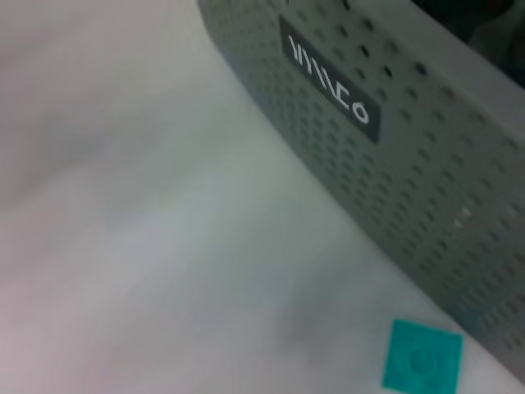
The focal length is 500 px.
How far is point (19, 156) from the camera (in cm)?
30.5
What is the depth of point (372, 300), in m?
0.25
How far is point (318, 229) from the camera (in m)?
0.27
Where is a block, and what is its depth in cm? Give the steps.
Pixel: (422, 360)
Opposite edges: (387, 353), (460, 366)
Size in pixels = sqrt((460 - 387)**2 + (366 - 353)**2) = 74 px
Real size ~ 3.2 cm
Distance = focal length * real size / size in pixels = 500 * 3.2 / 74 = 21.6 cm
